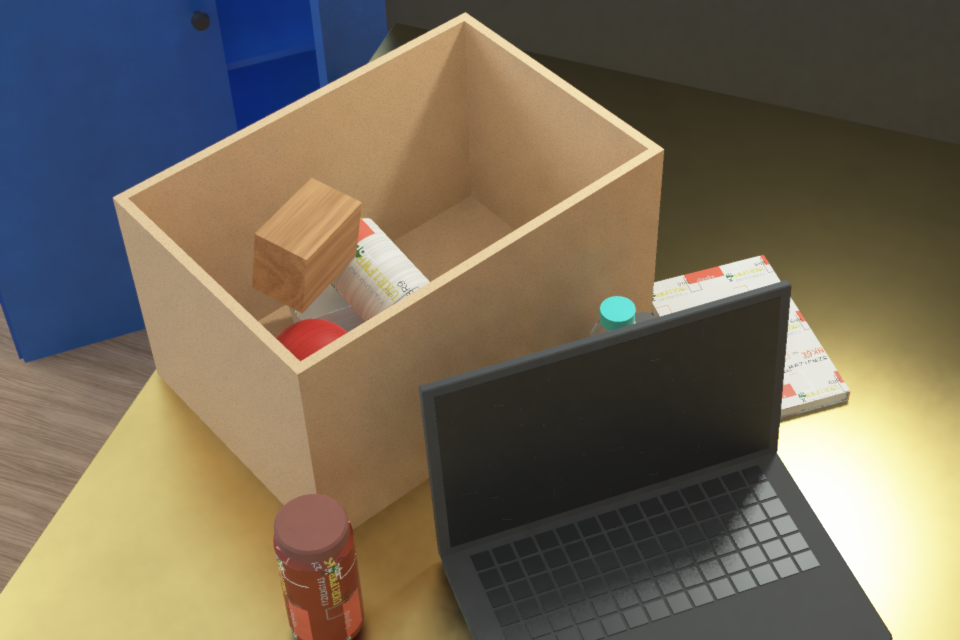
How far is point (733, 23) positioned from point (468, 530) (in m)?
0.662

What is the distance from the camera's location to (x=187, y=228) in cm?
140.6

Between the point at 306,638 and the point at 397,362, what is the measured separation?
0.752 ft

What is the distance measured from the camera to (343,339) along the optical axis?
1225 mm

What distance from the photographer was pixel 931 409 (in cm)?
144.9

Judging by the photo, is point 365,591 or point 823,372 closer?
point 365,591

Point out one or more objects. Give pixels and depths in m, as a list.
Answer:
- jar (318, 568): 1.209 m

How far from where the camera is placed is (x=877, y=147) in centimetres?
169.3

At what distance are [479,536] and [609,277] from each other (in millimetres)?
258

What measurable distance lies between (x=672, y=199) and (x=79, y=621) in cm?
71.6

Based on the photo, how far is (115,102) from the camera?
2.405 meters

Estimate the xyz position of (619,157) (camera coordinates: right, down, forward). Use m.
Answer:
(0.121, -0.141, 1.407)

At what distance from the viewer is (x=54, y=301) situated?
103.40 inches

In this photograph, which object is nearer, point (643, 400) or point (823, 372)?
point (643, 400)

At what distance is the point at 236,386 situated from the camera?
52.44 inches

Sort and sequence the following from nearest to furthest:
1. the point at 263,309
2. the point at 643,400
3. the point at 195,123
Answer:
the point at 643,400 → the point at 263,309 → the point at 195,123

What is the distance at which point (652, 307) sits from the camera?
153.9 centimetres

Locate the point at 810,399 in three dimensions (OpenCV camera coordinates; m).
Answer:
(0.294, 0.071, 1.443)
